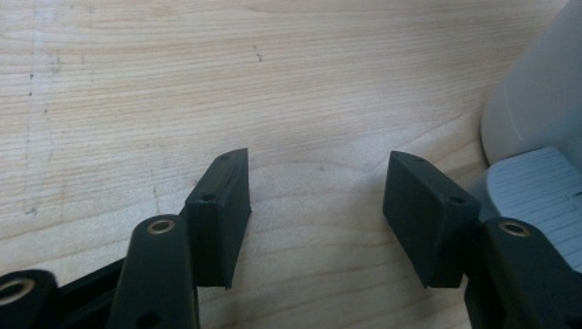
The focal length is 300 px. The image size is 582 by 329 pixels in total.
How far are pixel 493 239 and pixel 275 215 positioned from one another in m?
0.067

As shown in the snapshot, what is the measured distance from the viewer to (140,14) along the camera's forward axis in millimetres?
153

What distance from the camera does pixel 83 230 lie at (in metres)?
0.099

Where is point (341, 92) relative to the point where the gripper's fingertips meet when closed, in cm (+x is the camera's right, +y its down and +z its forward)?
(1.4, -4.2, 2.7)

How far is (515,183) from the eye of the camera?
0.300 ft

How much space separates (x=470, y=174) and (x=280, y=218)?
0.270 feet

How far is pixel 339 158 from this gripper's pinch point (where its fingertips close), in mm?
17

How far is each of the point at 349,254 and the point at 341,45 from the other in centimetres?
10.8

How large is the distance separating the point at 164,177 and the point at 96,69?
6.6cm

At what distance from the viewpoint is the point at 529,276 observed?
5.4cm

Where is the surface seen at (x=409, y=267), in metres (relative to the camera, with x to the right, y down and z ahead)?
(0.041, 0.036, 0.104)

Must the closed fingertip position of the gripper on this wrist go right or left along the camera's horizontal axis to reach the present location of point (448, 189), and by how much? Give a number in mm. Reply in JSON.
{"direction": "right", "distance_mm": 30}

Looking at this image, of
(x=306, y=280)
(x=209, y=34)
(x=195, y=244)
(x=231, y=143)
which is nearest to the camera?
(x=195, y=244)

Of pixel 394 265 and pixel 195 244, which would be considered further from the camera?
pixel 394 265

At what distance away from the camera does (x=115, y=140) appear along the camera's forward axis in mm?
116

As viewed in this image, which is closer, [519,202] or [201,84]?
[519,202]

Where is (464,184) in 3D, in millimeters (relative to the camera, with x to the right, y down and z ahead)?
(72, 8, 122)

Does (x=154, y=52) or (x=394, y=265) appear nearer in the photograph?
(x=394, y=265)

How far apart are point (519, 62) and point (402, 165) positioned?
7.7cm

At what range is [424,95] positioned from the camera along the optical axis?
5.71 inches

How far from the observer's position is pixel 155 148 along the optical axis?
0.116 m

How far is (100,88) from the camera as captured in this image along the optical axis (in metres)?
0.128

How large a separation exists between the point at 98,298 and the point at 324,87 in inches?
4.58

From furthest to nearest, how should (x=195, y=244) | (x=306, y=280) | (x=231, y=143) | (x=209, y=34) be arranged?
(x=209, y=34) > (x=231, y=143) > (x=306, y=280) > (x=195, y=244)

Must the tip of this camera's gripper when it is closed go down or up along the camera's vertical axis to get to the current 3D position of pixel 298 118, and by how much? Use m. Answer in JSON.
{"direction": "up", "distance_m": 0.028}

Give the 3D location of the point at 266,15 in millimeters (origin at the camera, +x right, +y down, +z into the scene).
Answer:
(-13, -82, 162)

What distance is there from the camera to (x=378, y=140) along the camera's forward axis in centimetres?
12.9
